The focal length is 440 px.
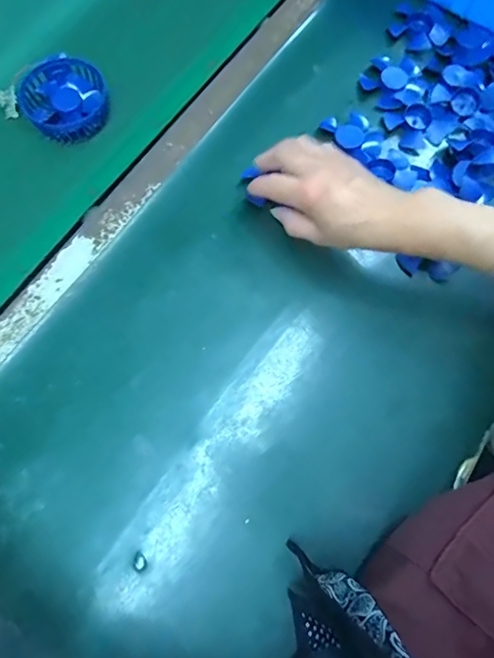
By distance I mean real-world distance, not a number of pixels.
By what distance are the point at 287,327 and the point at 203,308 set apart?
0.272 feet

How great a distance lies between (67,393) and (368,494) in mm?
282

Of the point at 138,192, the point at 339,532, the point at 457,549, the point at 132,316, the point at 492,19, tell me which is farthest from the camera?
the point at 492,19

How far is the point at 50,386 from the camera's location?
15.73 inches

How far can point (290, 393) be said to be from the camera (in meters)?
0.41

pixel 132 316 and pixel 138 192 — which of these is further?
pixel 138 192

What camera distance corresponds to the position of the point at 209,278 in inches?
17.16

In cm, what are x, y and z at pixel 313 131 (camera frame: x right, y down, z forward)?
(7.2, -21.5, 48.0)

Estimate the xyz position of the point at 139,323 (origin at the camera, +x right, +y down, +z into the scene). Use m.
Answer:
(-0.102, -0.005, 0.419)

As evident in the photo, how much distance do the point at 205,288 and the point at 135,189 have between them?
5.28 inches

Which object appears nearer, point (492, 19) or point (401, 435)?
point (401, 435)

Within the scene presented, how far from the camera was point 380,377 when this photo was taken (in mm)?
410

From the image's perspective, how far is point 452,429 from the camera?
15.64 inches

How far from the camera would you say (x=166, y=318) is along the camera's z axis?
1.389 feet

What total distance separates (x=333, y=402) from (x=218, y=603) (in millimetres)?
189

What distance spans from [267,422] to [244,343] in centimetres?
7.8

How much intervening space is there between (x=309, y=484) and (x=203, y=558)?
10.7 cm

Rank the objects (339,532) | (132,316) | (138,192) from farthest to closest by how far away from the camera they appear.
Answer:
1. (138,192)
2. (132,316)
3. (339,532)

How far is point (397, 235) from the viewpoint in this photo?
362mm

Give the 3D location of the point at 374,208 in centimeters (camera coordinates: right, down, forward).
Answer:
(10.3, -9.8, 35.9)

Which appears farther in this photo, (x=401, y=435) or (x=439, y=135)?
(x=439, y=135)

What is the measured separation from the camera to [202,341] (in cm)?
42.1

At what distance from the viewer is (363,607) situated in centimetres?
27.9
